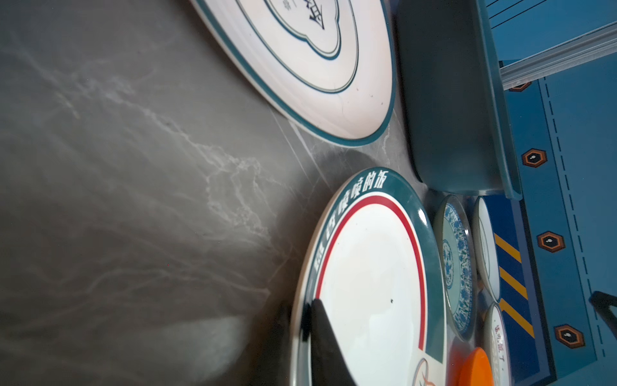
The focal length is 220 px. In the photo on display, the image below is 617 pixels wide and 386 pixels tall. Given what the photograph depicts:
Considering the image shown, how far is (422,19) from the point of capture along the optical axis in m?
0.215

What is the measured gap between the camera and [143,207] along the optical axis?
6.8cm

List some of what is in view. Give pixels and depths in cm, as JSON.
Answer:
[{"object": "green-rimmed plate", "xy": [370, 284], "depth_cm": 14.1}, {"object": "bin", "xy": [447, 100], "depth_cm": 19.4}]

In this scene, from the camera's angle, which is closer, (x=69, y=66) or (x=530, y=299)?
(x=69, y=66)

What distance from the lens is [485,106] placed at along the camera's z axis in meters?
0.170

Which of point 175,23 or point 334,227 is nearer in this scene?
point 175,23

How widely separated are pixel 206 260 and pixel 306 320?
4.4cm

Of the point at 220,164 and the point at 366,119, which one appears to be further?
the point at 366,119

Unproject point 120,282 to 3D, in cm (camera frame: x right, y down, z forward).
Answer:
(-5.2, 2.5, 6.2)

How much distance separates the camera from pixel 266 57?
101 mm

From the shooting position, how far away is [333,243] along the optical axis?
4.53 inches

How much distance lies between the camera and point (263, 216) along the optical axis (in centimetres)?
9.8

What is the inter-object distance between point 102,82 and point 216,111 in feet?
0.113

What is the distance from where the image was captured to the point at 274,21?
111 mm

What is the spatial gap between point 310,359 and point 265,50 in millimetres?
125

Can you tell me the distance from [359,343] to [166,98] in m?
0.150

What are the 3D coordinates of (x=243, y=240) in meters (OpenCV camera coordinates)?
(-0.024, 0.020, 0.090)

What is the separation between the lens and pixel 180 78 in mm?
80
